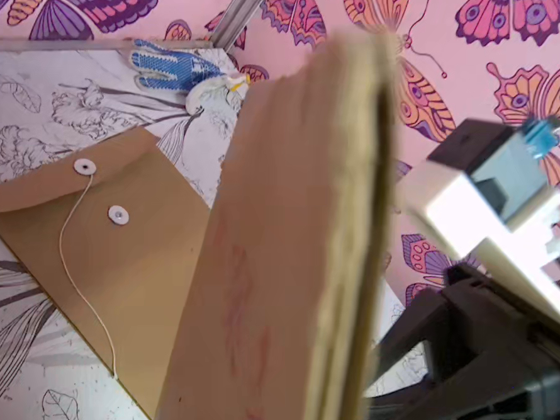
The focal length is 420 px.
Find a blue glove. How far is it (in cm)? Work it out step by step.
Position in the image: (169, 69)
Edges: (130, 60), (204, 80)
Apparent size = sqrt((204 - 130)^2 + (80 - 60)^2) = 77 px
Physical size: about 12.6 cm
Depth = focal length * physical size / apparent size = 420 * 12.6 / 77 = 68.7 cm
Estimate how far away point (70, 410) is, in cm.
36.7
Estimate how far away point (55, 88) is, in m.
0.533
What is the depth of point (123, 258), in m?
0.470
